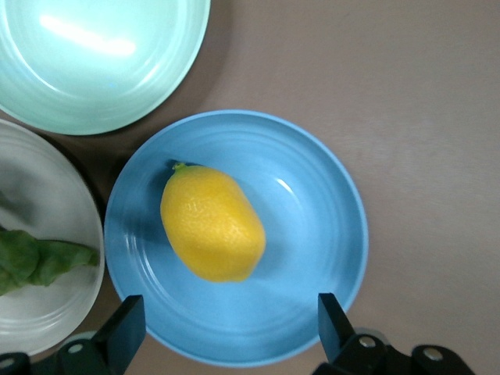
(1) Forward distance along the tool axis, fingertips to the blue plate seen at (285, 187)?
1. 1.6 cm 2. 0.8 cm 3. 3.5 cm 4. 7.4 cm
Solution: 4
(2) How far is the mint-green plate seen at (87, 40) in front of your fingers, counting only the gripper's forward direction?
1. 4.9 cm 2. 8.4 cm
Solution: 2
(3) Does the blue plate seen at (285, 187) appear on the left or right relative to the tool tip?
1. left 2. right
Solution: 2
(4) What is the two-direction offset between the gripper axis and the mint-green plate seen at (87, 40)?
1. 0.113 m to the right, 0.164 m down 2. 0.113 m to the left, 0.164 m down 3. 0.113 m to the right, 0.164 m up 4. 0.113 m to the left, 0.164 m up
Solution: 4
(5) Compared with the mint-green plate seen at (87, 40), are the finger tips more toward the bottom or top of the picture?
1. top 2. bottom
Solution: 2
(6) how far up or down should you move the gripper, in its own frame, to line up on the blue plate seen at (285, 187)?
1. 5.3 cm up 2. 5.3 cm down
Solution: 1
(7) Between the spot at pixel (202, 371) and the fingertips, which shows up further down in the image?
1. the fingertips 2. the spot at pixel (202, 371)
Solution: 2
